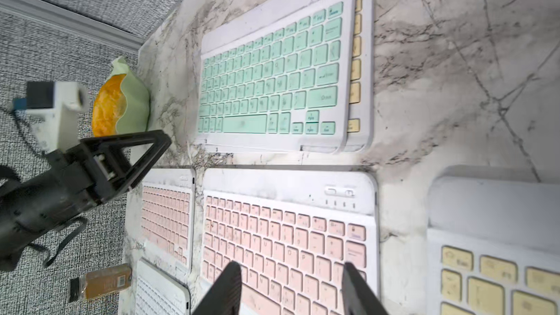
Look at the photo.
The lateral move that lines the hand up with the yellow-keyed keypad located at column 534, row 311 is 11.4 cm to the right.
